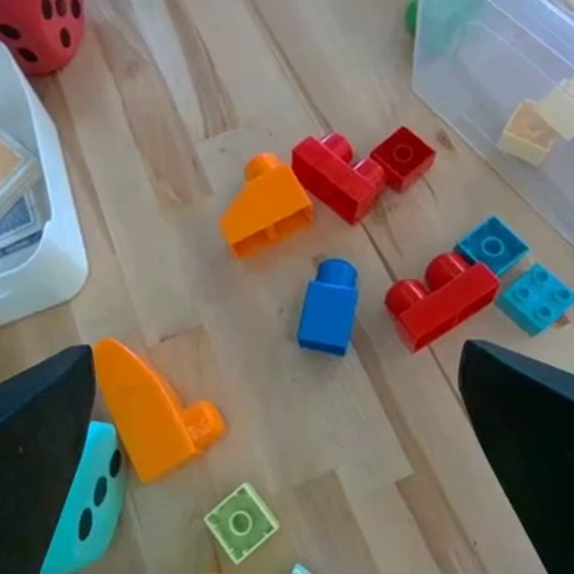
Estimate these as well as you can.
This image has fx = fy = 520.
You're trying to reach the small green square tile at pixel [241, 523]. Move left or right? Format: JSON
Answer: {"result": "left"}
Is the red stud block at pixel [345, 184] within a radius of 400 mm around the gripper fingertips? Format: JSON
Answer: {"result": true}
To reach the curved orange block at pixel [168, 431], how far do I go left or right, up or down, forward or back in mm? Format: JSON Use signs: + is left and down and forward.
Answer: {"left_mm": 55, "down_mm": 140, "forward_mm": 171}
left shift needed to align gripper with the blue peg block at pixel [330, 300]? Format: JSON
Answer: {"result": false}
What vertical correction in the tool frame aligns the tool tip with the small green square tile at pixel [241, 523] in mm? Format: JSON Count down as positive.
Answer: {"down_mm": 184}
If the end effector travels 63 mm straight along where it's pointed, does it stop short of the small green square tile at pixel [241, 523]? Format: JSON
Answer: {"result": true}
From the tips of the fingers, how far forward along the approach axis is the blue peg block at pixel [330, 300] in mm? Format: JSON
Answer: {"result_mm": 208}
